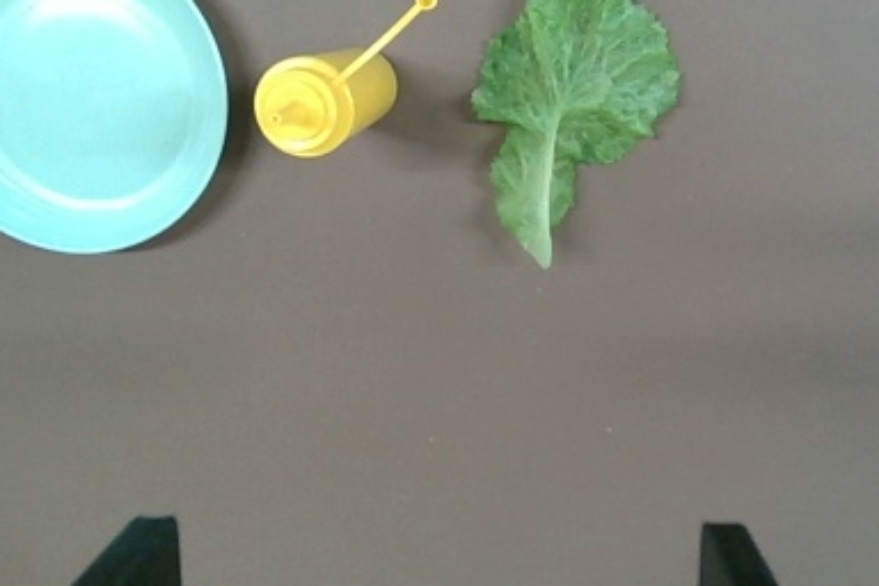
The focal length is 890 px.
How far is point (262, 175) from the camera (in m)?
0.569
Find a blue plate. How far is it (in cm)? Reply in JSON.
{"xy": [67, 81], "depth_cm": 55.3}
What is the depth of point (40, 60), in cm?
55.0
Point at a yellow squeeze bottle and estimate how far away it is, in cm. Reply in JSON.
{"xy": [314, 101], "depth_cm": 40.4}
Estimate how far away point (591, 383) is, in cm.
59.4
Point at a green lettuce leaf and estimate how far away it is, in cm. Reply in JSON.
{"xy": [580, 78], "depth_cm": 53.1}
